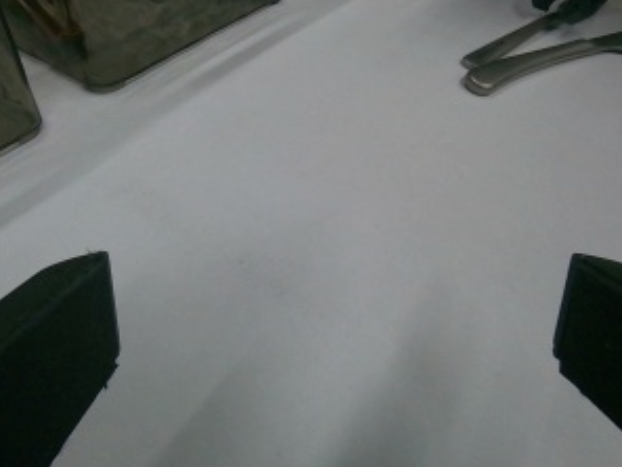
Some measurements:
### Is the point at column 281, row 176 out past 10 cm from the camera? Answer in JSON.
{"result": true}

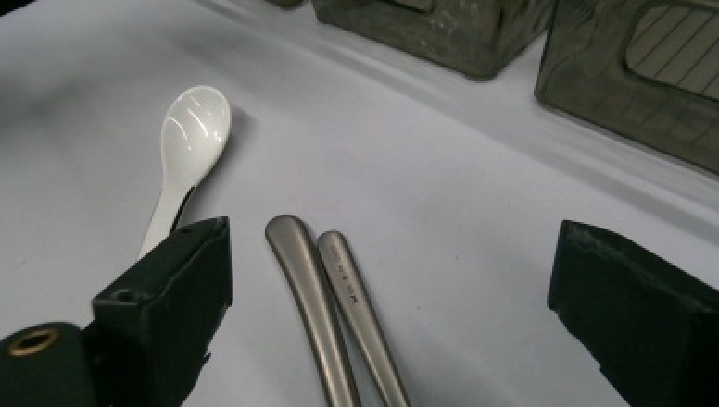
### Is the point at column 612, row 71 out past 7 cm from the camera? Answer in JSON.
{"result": true}

